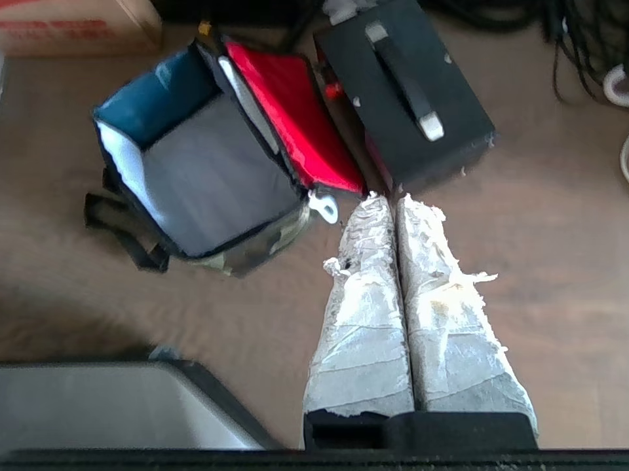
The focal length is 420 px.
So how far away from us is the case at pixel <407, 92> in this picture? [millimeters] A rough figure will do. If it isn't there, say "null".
583 mm
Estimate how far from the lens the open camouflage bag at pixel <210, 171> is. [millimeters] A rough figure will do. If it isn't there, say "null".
768 mm
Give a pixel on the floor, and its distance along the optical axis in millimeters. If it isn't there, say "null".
<557, 261>, 665 mm
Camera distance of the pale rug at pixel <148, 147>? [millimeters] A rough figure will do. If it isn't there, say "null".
null
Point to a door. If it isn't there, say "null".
null
